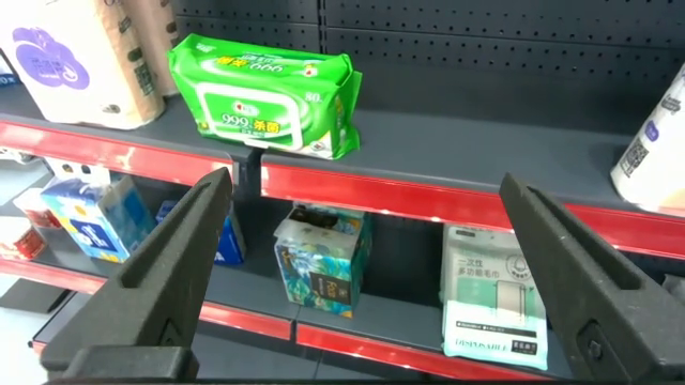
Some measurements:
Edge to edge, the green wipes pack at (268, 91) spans 10.8 cm.
